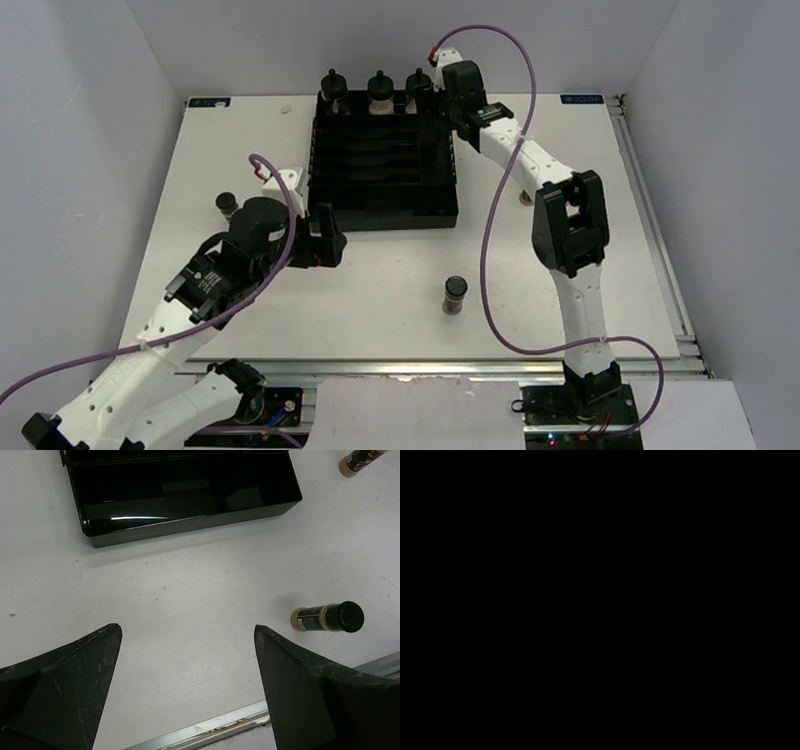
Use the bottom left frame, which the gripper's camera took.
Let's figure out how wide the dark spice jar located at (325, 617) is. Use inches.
I'd say 1.4 inches.
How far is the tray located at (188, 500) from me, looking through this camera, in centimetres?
Maybe 38.3 centimetres.
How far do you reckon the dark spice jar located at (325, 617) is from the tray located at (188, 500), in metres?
Approximately 0.264 metres.
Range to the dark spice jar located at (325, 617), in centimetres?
I'd estimate 33.0 centimetres.
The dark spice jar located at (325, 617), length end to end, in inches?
Somewhere around 4.2 inches.
